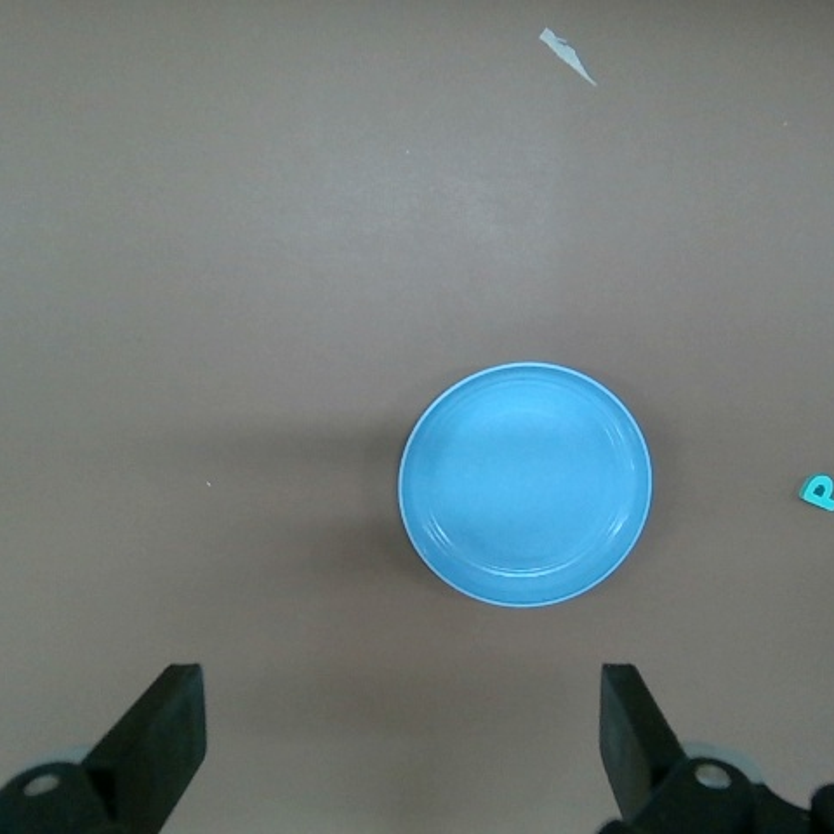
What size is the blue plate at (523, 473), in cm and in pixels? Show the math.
Actual span: about 19.6 cm
Edges: (398, 484), (650, 484)
Span in pixels = 650 - 398 = 252 px
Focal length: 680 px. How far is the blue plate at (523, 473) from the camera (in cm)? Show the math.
Depth = focal length * actual span / span in pixels = 680 * 19.6 / 252 = 52.9 cm
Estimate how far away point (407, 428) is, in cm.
53.7
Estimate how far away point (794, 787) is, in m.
0.601
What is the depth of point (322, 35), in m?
0.487
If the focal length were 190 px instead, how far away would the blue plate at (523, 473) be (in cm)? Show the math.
Depth = focal length * actual span / span in pixels = 190 * 19.6 / 252 = 14.8 cm
